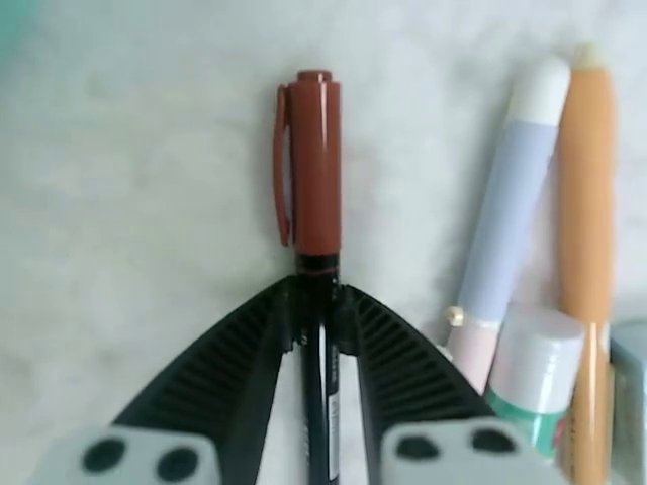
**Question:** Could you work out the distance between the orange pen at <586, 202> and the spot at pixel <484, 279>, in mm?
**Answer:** 32 mm

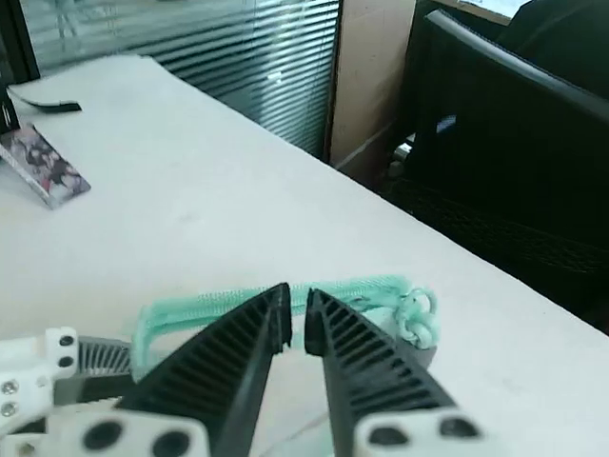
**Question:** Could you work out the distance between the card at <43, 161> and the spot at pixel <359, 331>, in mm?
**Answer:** 479 mm

